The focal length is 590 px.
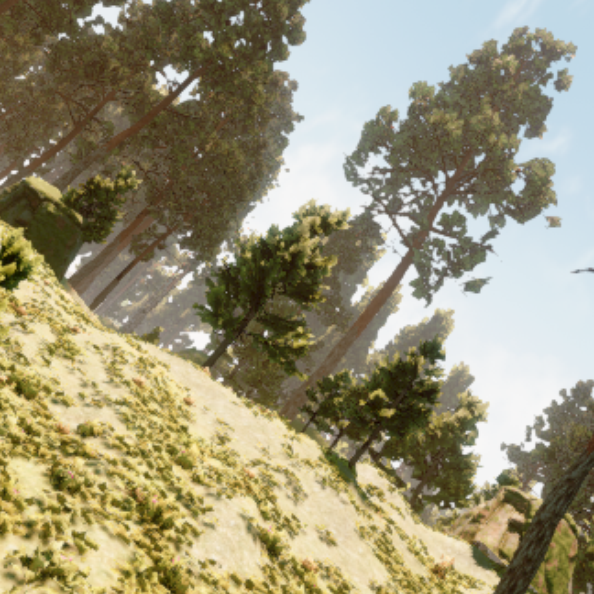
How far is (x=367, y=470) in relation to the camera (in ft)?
87.3

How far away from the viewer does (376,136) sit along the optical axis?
5939cm

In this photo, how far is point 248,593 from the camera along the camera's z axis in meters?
11.6

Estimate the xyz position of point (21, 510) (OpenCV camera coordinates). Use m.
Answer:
(-4.25, 3.26, 9.54)

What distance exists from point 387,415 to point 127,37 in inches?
1662

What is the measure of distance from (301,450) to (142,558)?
10.3m

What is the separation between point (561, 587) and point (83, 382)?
22014 mm

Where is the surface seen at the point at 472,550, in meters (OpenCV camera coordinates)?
(7.56, 10.75, 25.74)

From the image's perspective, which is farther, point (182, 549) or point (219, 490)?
point (219, 490)

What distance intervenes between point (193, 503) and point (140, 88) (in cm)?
4492

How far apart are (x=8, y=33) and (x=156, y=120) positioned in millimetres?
20831

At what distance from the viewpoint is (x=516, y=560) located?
1522 centimetres

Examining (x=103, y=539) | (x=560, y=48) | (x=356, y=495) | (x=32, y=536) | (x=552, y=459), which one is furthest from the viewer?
(x=560, y=48)

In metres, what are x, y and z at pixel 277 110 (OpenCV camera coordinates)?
(-2.47, -25.43, 77.82)

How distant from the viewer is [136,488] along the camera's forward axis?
1165 cm

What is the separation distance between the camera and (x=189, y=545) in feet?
37.7

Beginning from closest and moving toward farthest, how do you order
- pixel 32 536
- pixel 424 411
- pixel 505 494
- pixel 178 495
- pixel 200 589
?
pixel 32 536 < pixel 200 589 < pixel 178 495 < pixel 424 411 < pixel 505 494

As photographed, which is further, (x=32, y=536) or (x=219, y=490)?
(x=219, y=490)

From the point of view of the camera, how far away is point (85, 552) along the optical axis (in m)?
9.42

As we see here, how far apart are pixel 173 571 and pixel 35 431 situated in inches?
154

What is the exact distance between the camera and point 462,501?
35.5m

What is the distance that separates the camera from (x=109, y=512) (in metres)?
10.8
